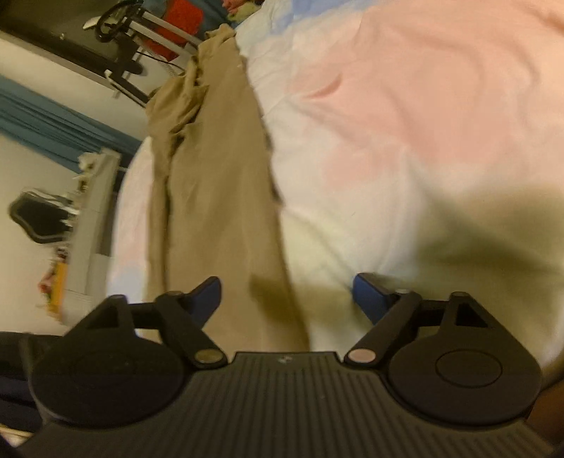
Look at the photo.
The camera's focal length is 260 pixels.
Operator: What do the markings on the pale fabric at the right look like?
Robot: Large, soft pink patches on white
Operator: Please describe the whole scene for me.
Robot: A long piece of brown cloth lies on a white fabric surface with blurry pink patches, which looks like a bedspread. Two black gripper fingers reach in from the bottom of the view. To the left and at the top are blurred background items, including a dark frame-like structure and something red.
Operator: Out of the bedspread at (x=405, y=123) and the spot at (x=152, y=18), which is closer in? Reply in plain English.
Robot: The closer one is the bedspread at (x=405, y=123).
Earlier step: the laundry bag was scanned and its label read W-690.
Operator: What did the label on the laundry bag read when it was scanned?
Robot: W-690
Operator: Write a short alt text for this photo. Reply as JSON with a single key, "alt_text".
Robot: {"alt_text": "Wrist camera view of a brown cloth lying along a pale bedspread, with black gripper fingers at the bottom edge"}
